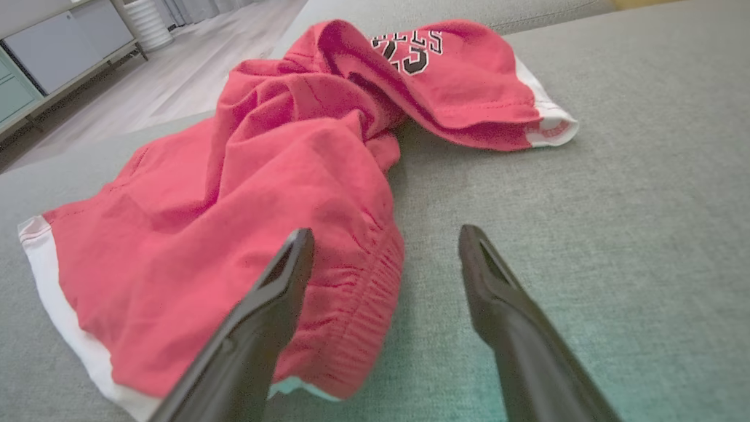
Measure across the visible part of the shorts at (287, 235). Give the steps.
Real size ≈ 27.6 cm
Endpoints: (93, 381), (520, 61)
Apparent size = √((520 − 93)² + (381 − 61)²) = 534 px
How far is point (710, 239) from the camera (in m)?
0.13
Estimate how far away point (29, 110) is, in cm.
177.2
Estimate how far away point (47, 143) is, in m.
1.77
